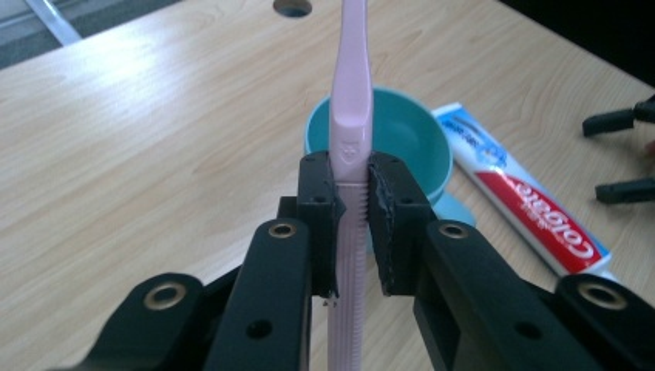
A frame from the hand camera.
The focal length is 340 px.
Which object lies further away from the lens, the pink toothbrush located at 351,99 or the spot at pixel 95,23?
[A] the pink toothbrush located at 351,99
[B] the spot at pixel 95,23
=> [B]
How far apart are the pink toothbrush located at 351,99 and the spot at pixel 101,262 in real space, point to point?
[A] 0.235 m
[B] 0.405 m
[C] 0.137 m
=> [A]
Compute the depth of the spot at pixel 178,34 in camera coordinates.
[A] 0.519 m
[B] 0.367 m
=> [B]
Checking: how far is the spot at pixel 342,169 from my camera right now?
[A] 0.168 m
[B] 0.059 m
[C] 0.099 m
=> [C]
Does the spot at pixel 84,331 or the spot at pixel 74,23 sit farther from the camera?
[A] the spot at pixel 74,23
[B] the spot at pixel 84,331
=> [A]
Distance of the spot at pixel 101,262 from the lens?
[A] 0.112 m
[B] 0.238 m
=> [B]
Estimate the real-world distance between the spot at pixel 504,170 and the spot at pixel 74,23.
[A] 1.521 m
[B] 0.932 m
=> [A]
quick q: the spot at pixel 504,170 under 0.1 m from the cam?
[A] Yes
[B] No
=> [B]
